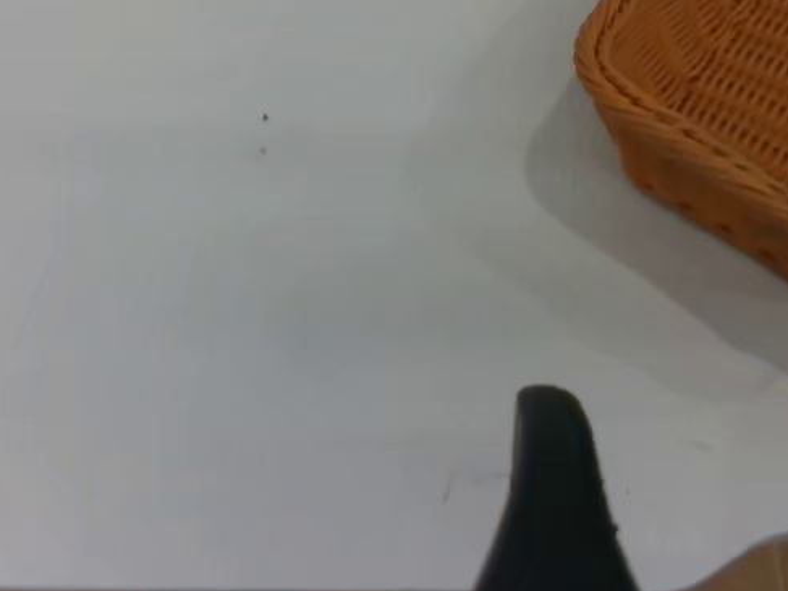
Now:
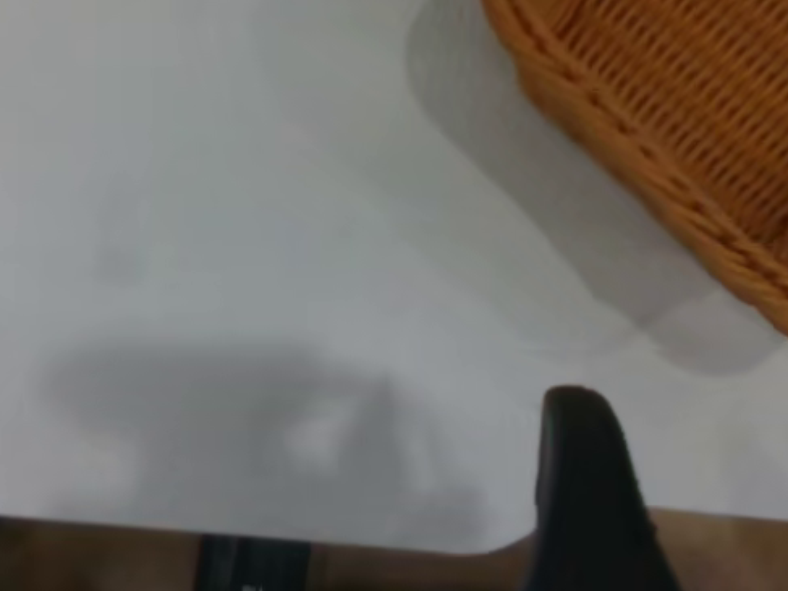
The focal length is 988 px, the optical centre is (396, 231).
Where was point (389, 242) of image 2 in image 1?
[536, 316]
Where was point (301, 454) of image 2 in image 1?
[487, 504]
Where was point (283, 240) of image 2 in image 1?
[445, 324]
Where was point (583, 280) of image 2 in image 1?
[718, 331]
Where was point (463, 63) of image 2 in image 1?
[576, 171]
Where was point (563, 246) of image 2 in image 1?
[694, 304]
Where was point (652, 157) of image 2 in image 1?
[748, 171]
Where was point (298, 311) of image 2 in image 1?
[466, 381]
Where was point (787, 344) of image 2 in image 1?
out of view
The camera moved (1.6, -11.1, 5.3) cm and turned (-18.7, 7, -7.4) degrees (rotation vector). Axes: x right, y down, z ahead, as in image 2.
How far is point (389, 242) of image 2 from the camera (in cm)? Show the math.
Match in image 1: (536, 316)
Lens distortion: small
With the camera's turn undone = (536, 316) rotated by (18.7, -7, 7.4) degrees = (424, 0)
Parallax in y = 0 − 242 = -242 px
Pixels from centre = 0 − 231 = -231 px
Depth = (focal length × move down − pixels from centre × move ahead) ÷ parallax = (988 × (-11.1) − (-231) × 5.3) ÷ (-242) = (-10966.8 − (-1224.3)) ÷ (-242) = -9742.5 ÷ (-242) = 40.3 cm
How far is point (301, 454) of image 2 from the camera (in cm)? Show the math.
Match in image 1: (487, 504)
Lens distortion: small
With the camera's turn undone = (487, 504) rotated by (18.7, -7, 7.4) degrees = (350, 176)
Parallax in y = 176 − 454 = -278 px
Pixels from centre = 176 − 231 = -55 px
Depth = (focal length × move down − pixels from centre × move ahead) ÷ parallax = (988 × (-11.1) − (-55) × 5.3) ÷ (-278) = (-10966.8 − (-291.5)) ÷ (-278) = -10675.3 ÷ (-278) = 38.4 cm
